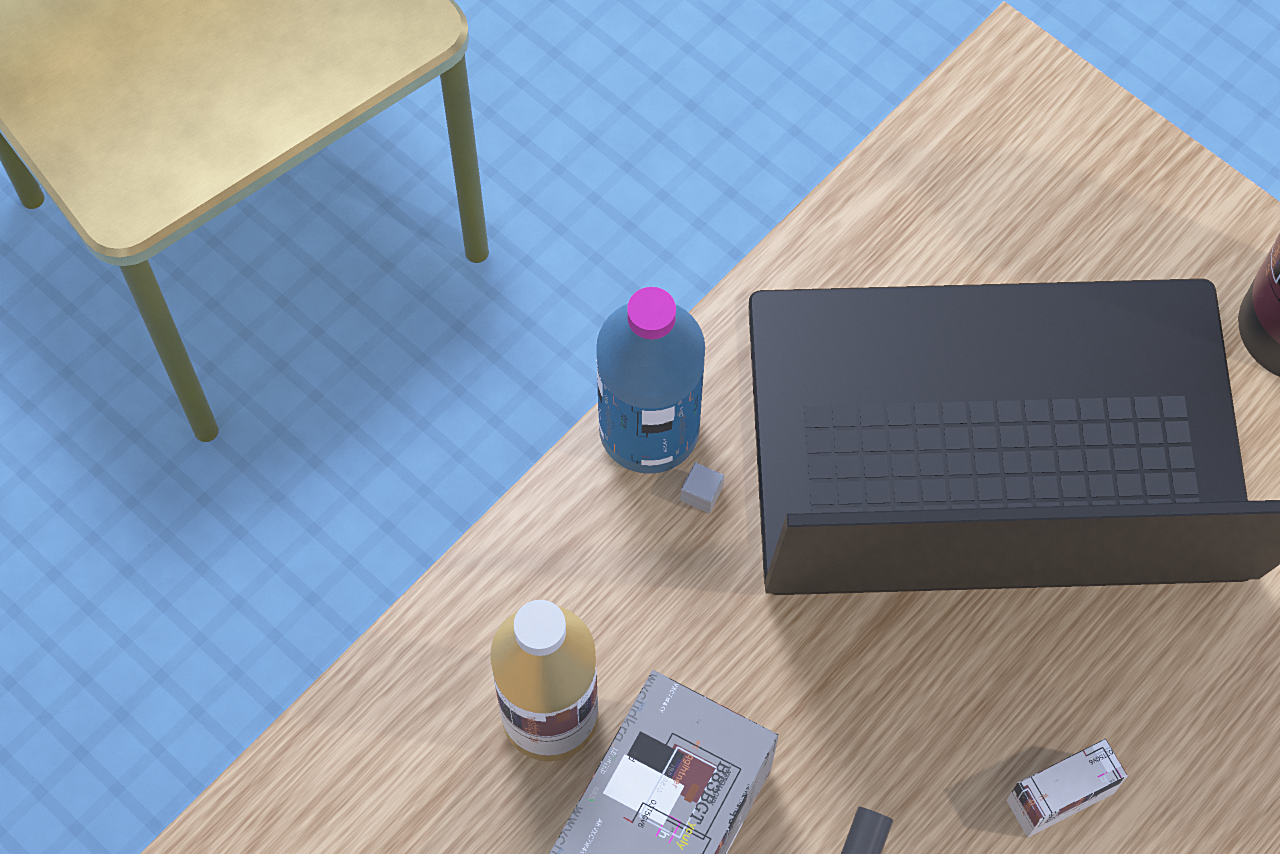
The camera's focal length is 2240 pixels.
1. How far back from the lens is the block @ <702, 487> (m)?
1.51 m
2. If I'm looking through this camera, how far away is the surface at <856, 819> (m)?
1.30 m
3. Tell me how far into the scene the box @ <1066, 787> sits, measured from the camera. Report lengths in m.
1.40 m
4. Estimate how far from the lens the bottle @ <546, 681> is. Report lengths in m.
1.33 m
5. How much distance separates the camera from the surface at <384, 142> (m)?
2.71 m
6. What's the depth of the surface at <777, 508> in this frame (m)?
1.51 m
